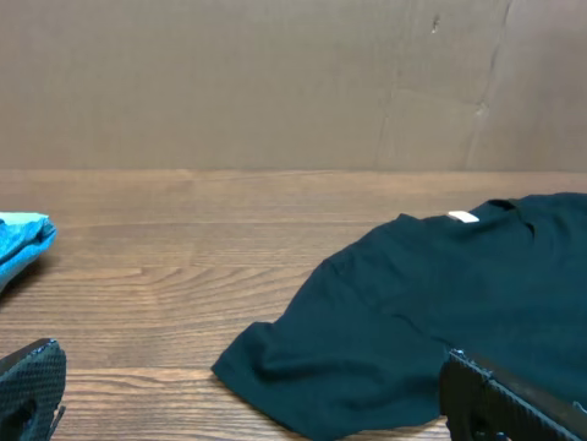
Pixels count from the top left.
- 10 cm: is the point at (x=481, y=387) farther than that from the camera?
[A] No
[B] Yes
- A
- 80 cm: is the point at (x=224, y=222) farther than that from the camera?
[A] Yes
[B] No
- B
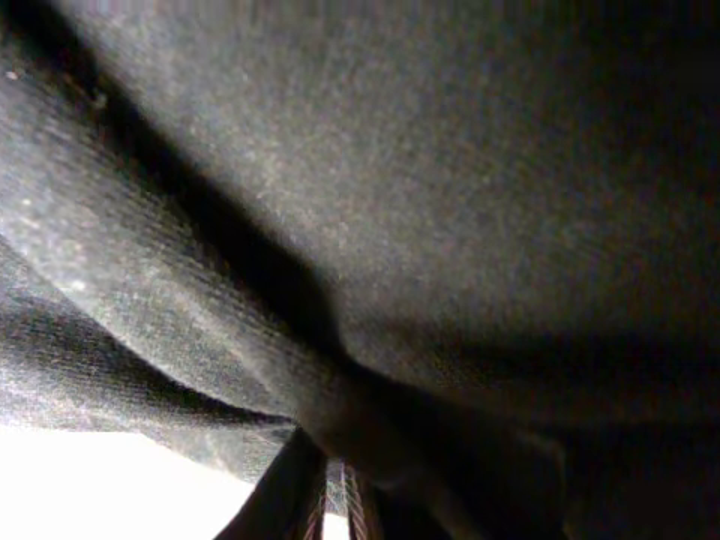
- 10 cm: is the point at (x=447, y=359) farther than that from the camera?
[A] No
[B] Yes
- A
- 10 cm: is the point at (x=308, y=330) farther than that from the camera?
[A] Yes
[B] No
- B
